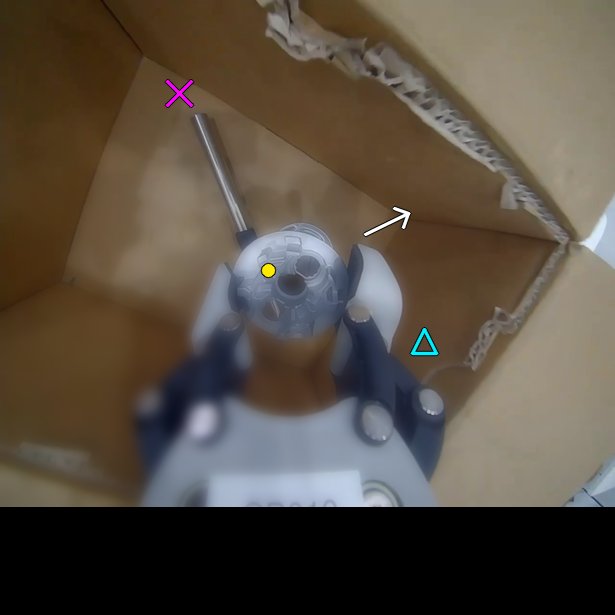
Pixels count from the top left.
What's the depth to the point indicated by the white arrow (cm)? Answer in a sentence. That's 24.2 cm.
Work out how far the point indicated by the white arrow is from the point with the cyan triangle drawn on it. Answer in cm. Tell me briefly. Estimated: 12.6 cm.
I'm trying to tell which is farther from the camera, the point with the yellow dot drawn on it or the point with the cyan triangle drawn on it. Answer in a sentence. The point with the cyan triangle drawn on it is farther.
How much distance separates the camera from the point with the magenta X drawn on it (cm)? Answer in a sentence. The point with the magenta X drawn on it sits about 20.3 cm away.
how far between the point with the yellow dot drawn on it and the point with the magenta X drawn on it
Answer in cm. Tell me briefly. ~19.8 cm
